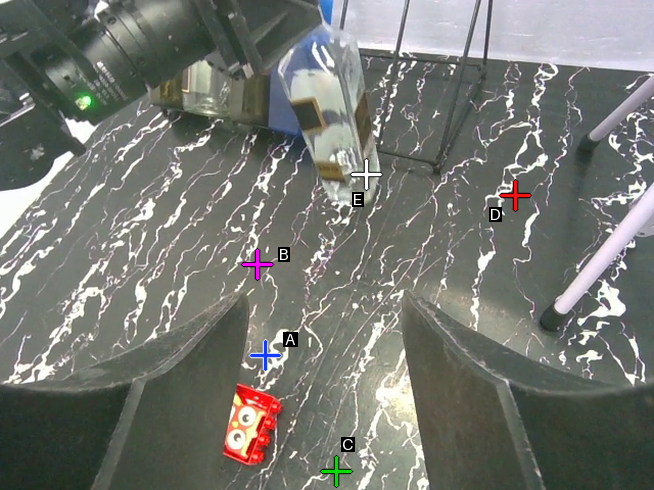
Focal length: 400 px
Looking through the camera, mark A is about 17.7 inches away.
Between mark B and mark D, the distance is 13.0 inches.
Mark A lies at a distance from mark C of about 5.6 inches.
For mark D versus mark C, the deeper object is mark D.
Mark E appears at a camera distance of 18.6 inches.
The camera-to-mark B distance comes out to 20.2 inches.
